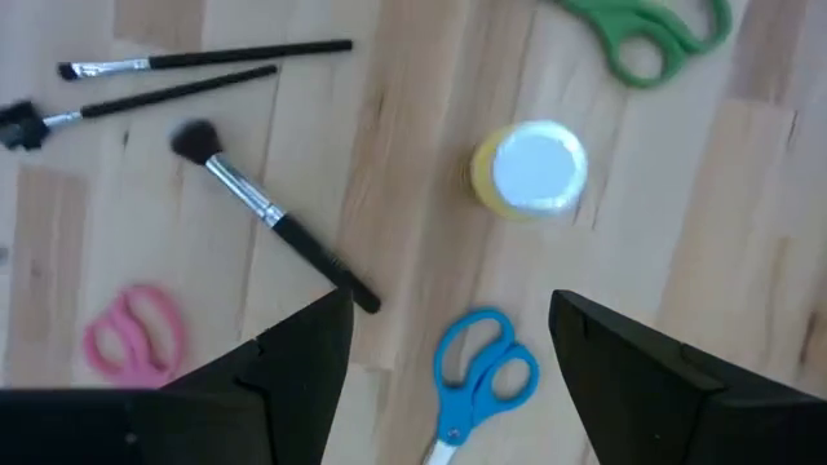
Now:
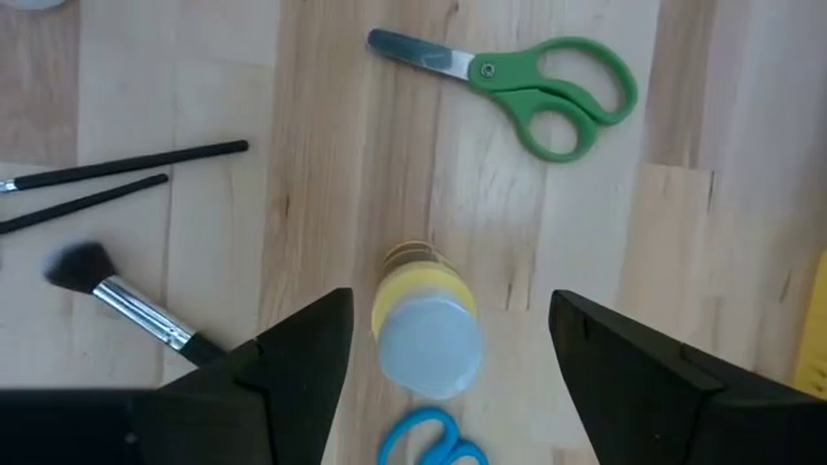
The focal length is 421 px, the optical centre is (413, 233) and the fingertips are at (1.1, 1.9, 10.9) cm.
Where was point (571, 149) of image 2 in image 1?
[656, 75]
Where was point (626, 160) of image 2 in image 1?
[709, 92]
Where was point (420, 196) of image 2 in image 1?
[504, 109]
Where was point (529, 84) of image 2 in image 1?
[623, 6]
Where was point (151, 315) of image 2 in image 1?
[250, 191]
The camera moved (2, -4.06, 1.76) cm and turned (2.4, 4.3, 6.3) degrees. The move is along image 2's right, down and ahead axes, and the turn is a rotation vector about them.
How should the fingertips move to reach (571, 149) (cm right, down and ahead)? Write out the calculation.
Match in image 1: (656, 75)
Lens distortion: small
Corrected for the turn = (656, 75) rotated by (-2.4, -4.3, -6.3) degrees = (596, 78)
Parallax in y = 78 - 149 = -71 px
Pixels from centre = 78 - 233 = -155 px
Depth = (focal length * move down - pixels from centre * move ahead) / parallax = (421 * (-4.06) - (-155) * 1.76) / (-71) = (-1709.26 - (-272.8)) / (-71) = -1436.46 / (-71) = 20.2 cm
Right of the camera = (x - centre x) * depth / focal length = (571 - 413) * 20.2 / 421 = 7.6 cm
Down from the camera = (y - centre y) * depth / focal length = (149 - 233) * 20.2 / 421 = -4.0 cm
From the fingertips = (right, down, depth) - fingertips = (7.6, -4.0, 20.2) - (1.1, 1.9, 10.9) = (6.5, -5.9, 9.3) cm
Would closing now pinch that exact spot? no
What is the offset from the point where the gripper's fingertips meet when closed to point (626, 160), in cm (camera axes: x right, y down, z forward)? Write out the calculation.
Match in image 1: (709, 92)
Lens distortion: small
Corrected for the turn = (709, 92) rotated by (-2.4, -4.3, -6.3) degrees = (646, 89)
Parallax in y = 89 - 160 = -71 px
Pixels from centre = 89 - 233 = -144 px
Depth = (focal length * move down - pixels from centre * move ahead) / parallax = (421 * (-4.06) - (-144) * 1.76) / (-71) = (-1709.26 - (-253.44)) / (-71) = -1455.82 / (-71) = 20.5 cm
Right of the camera = (x - centre x) * depth / focal length = (626 - 413) * 20.5 / 421 = 10.4 cm
Down from the camera = (y - centre y) * depth / focal length = (160 - 233) * 20.5 / 421 = -3.6 cm
From the fingertips = (right, down, depth) - fingertips = (10.4, -3.6, 20.5) - (1.1, 1.9, 10.9) = (9.3, -5.5, 9.6) cm
Would closing now pinch that exact spot? no
